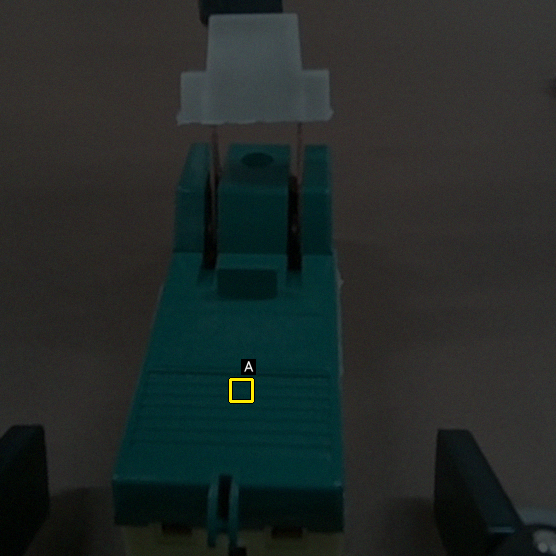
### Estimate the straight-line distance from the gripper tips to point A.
3.8 centimeters.

